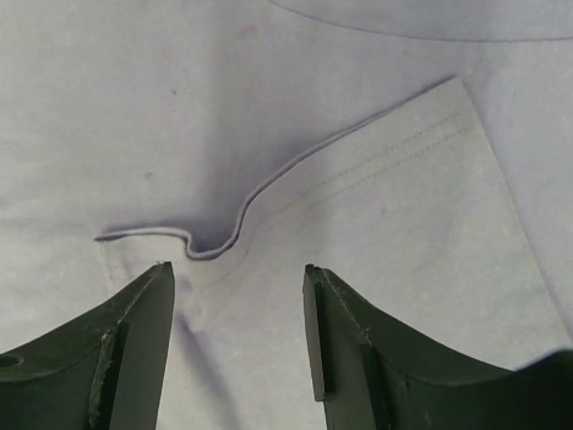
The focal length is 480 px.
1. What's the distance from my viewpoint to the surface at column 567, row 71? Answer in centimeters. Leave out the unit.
18.1
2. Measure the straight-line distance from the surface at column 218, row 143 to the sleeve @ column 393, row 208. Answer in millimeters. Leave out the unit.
76
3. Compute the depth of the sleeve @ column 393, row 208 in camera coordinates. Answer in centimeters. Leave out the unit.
19.8
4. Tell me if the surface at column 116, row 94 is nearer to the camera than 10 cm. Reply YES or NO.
NO.
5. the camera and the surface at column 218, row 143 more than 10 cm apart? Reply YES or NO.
YES.
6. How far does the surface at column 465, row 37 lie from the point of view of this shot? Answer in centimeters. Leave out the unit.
18.2
